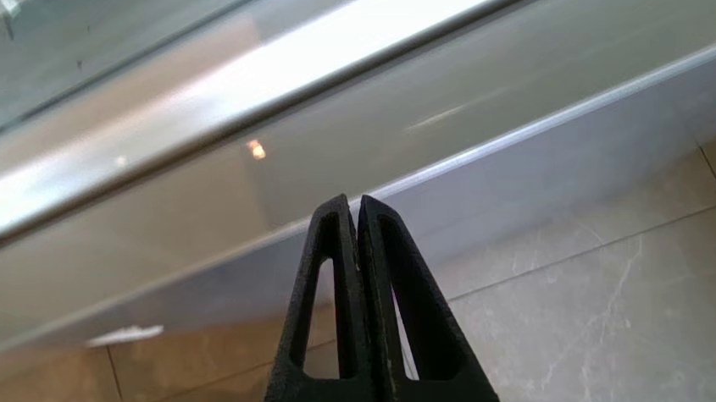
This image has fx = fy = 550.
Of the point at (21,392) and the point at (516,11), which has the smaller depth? The point at (516,11).
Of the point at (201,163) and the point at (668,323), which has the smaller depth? The point at (201,163).
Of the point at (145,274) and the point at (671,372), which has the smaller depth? The point at (145,274).
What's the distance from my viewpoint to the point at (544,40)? 11 inches.
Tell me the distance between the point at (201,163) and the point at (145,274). 3 inches.
